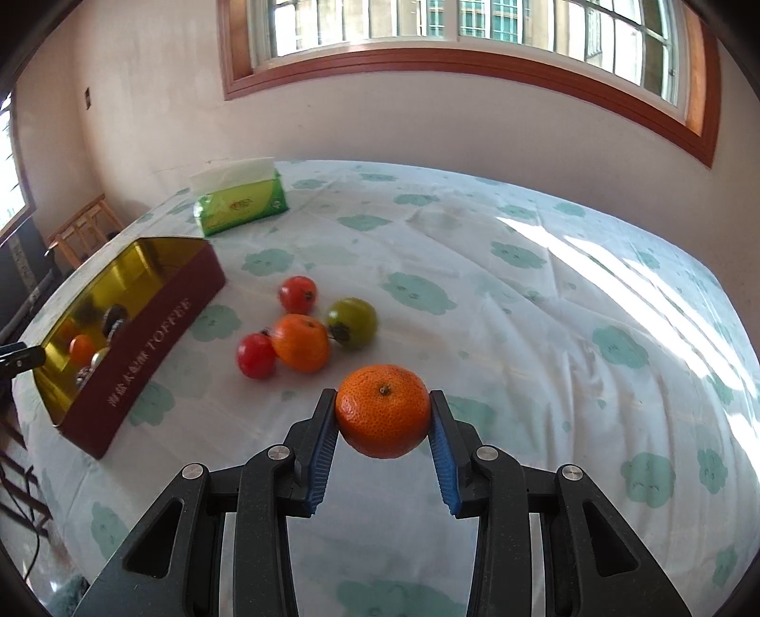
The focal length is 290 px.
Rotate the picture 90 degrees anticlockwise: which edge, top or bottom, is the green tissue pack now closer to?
bottom
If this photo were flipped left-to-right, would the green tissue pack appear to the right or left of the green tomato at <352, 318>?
right
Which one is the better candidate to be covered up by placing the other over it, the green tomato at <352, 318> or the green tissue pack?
the green tomato
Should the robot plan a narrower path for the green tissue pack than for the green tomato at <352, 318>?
no
